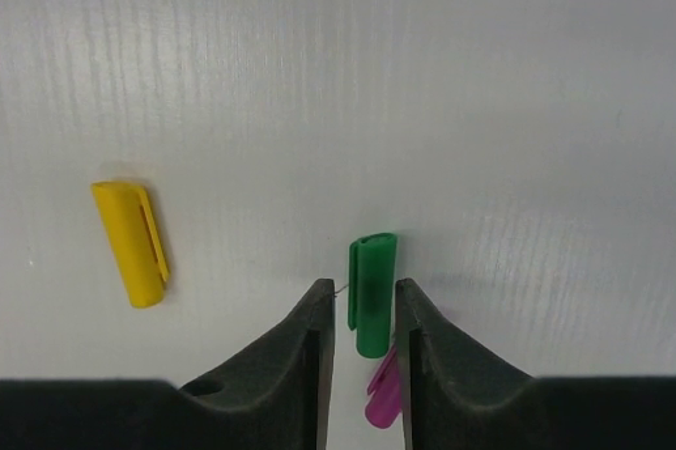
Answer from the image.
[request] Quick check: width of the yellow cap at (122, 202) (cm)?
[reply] Around 1.4 cm, I'd say.
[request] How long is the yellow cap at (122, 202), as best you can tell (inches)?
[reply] Looks like 1.6 in.
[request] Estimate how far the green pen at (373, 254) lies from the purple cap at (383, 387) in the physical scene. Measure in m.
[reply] It comes to 0.050 m.
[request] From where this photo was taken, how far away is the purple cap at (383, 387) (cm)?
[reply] I'd say 17.5 cm.
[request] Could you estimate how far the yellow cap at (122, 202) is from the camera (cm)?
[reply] It's roughly 15.3 cm from the lens.
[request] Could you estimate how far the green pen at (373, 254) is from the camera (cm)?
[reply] 15.6 cm.
